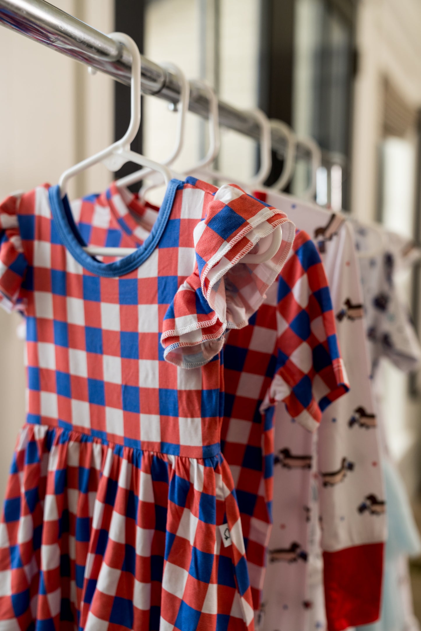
1. Work out how far the ruffle sleeve at column 223, row 276 is from the camera's viewpoint. Tell me briefly.
Around 20.5 inches.
2. distance from camera to the hanger hook at column 133, row 88? Tell me briefly.
It's about 23.2 inches away.
3. The round neckline at column 78, row 242 vs pixel column 242, row 226: is the first one nearer the camera?
no
4. Estimate the camera's range to pixel column 86, row 307. Tell me briefly.
Maybe 24.9 inches.
5. If I'm looking through this camera, how far away is pixel column 342, row 483? Tell me briefly.
About 27.8 inches.
